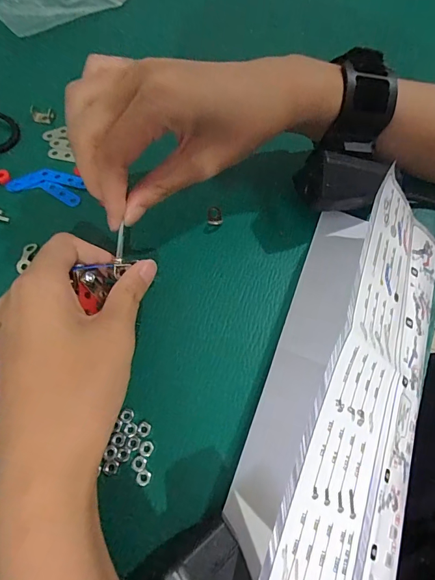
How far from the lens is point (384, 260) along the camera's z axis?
213mm

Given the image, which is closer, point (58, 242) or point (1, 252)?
point (58, 242)

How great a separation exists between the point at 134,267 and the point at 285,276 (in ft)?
0.329

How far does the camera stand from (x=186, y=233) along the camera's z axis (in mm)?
265

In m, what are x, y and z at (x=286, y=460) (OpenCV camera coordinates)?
(0.036, 0.088, 0.201)

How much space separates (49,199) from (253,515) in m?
0.236

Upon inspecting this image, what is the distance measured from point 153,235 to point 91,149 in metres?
0.079

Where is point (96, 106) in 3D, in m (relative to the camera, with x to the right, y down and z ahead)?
(-0.061, -0.092, 0.192)

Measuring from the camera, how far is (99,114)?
0.191 m

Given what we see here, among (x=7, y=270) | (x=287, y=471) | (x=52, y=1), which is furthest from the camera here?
(x=52, y=1)

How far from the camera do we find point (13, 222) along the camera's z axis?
0.858ft

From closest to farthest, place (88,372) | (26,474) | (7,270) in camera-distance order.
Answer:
(26,474) → (88,372) → (7,270)

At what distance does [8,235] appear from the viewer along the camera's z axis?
0.843 feet

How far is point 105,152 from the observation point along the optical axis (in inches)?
7.44

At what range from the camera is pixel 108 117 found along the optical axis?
190 mm

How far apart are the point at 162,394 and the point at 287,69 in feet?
0.665

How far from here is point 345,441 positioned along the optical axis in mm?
174

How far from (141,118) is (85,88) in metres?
0.041

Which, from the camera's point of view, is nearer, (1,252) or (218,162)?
(218,162)

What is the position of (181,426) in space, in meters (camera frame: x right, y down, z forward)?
(-0.019, 0.073, 0.211)

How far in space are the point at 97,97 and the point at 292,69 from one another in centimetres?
11.5

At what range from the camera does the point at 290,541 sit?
15.1 cm

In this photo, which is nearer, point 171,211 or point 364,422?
point 364,422
